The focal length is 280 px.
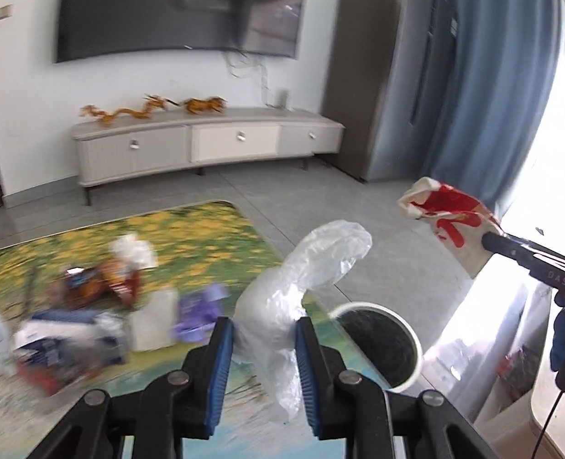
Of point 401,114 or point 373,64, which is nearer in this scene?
point 373,64

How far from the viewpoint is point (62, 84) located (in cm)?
104.3

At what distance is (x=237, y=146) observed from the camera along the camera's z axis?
5.489 feet

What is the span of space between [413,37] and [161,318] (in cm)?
220.7

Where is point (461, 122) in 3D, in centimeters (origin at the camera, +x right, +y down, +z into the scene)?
(153.4, -93.8, 191.2)

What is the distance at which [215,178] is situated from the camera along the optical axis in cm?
175.8

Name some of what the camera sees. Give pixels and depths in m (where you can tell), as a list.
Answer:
- flowered mat (40,245): 0.358 m
- white bin (400,331): 0.608 m
- crumpled clear plastic bag (300,277)
- low TV cabinet (209,144): 1.557 m

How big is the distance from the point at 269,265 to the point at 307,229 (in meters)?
1.00

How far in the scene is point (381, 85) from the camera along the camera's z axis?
1688 mm

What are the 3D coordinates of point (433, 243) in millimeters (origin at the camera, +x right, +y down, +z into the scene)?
(921, 71, 1526)

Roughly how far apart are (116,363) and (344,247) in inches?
10.32

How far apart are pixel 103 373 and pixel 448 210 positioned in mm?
384

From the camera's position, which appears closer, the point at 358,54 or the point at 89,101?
the point at 89,101

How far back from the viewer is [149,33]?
1164 millimetres

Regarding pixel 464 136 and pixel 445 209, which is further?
pixel 464 136

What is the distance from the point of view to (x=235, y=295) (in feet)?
1.15

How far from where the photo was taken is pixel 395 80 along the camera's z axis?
1.64 metres

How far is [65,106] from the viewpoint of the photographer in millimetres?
1127
